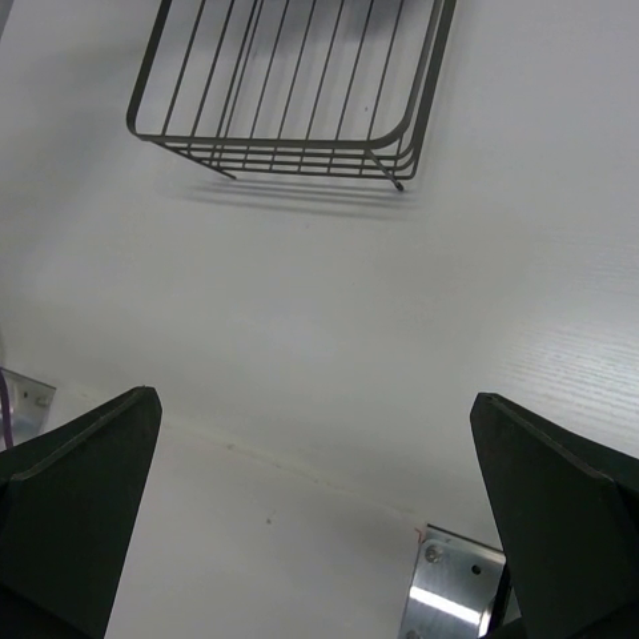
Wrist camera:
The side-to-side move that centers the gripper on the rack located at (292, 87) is 0.8 inches left.
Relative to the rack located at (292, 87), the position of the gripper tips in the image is lower.
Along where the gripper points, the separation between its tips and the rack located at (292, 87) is 16.7 inches.
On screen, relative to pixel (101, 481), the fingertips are higher.
